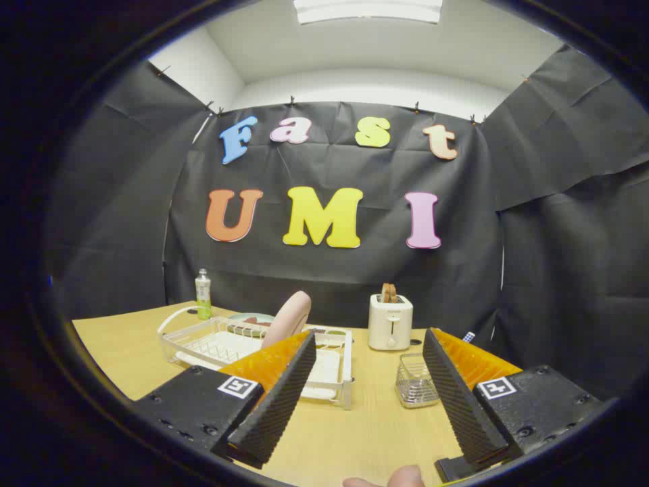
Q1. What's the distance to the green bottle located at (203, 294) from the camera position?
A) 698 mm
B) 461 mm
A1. A)

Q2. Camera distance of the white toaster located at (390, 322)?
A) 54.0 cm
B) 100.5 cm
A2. A)

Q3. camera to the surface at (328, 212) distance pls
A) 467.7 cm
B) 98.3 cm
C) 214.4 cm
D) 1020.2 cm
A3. B)

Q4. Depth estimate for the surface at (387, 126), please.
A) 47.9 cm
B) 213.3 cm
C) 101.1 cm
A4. C)

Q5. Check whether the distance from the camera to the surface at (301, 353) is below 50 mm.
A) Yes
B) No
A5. B)

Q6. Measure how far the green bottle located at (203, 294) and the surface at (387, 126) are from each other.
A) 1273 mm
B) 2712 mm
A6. A)

